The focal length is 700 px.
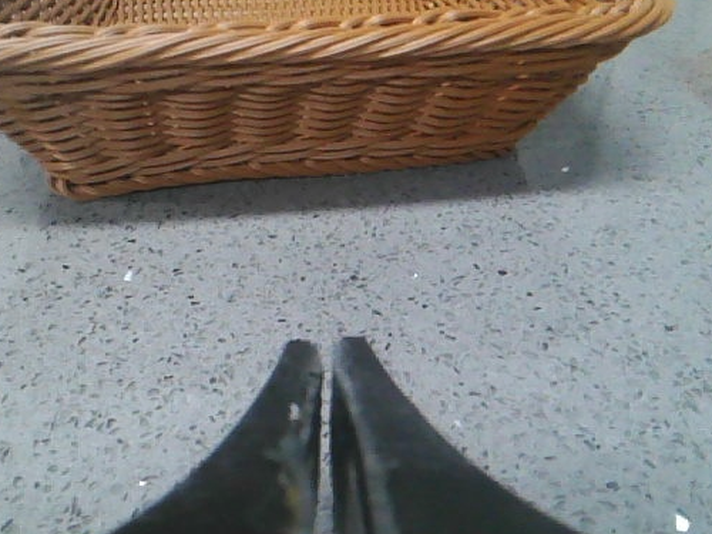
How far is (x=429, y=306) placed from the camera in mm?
204

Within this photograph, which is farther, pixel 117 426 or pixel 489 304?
pixel 489 304

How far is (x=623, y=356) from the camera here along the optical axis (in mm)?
190

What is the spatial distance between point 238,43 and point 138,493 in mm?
115

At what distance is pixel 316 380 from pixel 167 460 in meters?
0.081

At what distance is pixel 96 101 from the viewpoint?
0.202m

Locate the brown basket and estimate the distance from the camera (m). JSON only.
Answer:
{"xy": [281, 46], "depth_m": 0.189}

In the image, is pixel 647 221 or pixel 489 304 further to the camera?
pixel 647 221

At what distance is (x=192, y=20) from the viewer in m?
0.364

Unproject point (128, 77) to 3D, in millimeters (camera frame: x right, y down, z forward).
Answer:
(-64, -53, 192)

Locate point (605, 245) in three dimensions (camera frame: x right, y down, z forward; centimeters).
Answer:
(7.9, -0.7, 22.8)

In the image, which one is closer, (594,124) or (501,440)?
(501,440)

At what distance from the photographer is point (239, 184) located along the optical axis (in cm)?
25.3

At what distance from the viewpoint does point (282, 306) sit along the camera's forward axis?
0.664 feet

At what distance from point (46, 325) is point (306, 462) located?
14.4 cm

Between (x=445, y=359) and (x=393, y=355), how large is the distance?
0.013 m

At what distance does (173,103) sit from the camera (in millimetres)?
209

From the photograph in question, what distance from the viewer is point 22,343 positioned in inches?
7.40
